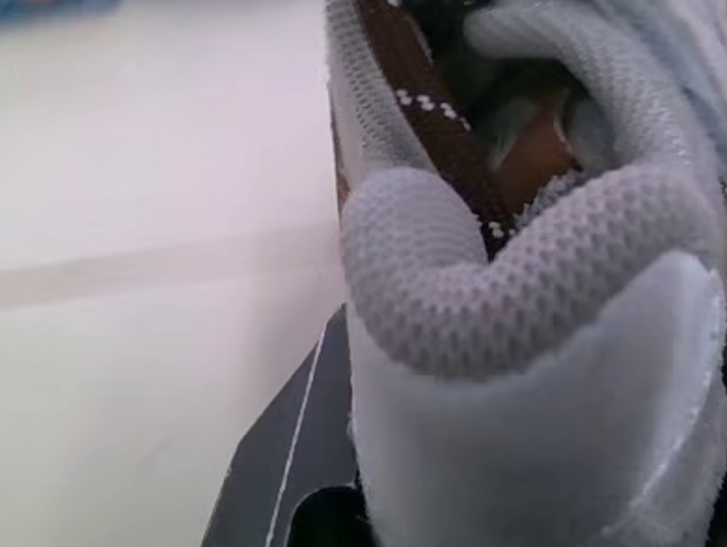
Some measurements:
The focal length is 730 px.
In camera coordinates, the spot at pixel (603, 88) has a depth of 0.068 metres.
The distance of the spot at pixel (2, 292) from the spot at pixel (452, 163) is about 0.160 metres.
The camera is separated from the spot at pixel (368, 396) by 0.060 metres.
From where the picture was taken, the spot at pixel (2, 292) is about 0.191 metres away.
The direct distance between the spot at pixel (552, 19) and the spot at pixel (582, 36) works out to 0.004 metres.
Relative to the camera, the spot at pixel (625, 92) sits at a depth of 0.066 metres.
The camera is separated from the spot at pixel (582, 36) by 0.070 metres.
